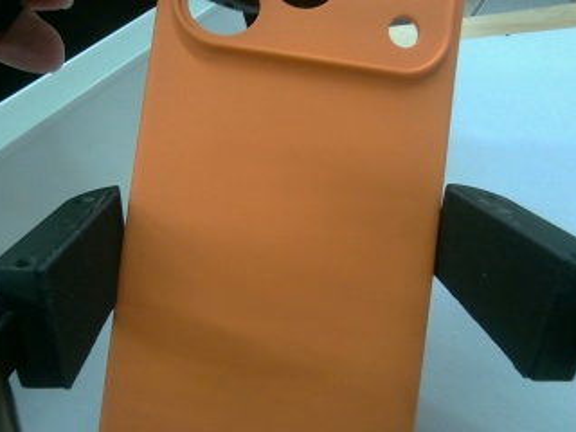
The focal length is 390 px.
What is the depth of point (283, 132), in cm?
8.8
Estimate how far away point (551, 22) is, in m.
0.334
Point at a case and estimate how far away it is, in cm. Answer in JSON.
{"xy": [287, 234], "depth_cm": 8.8}
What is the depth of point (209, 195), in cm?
8.9
